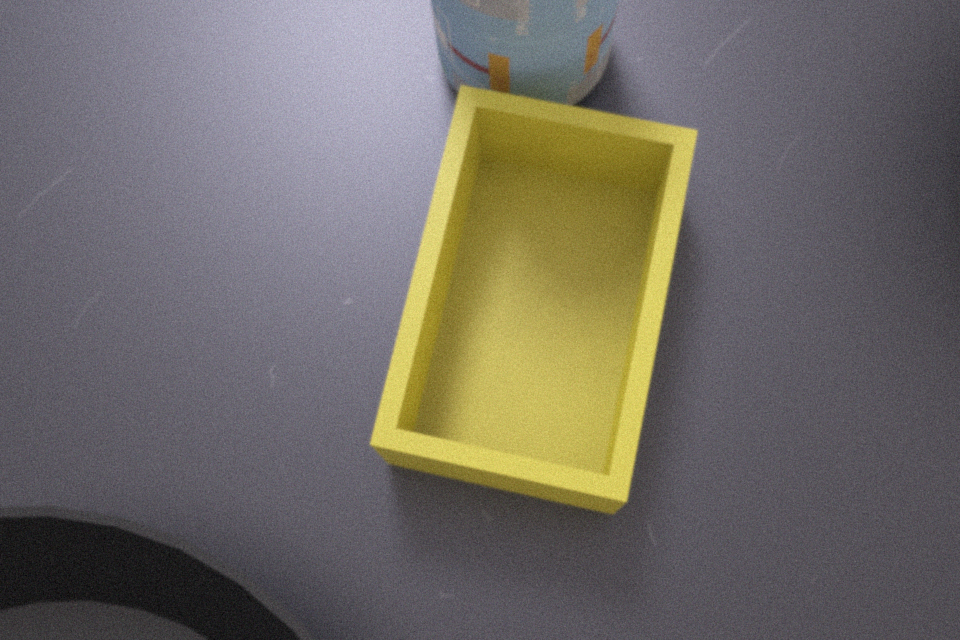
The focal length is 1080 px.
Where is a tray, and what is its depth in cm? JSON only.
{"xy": [537, 300], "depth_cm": 37.0}
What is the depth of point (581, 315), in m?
0.368
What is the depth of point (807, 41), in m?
0.395
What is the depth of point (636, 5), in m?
0.401
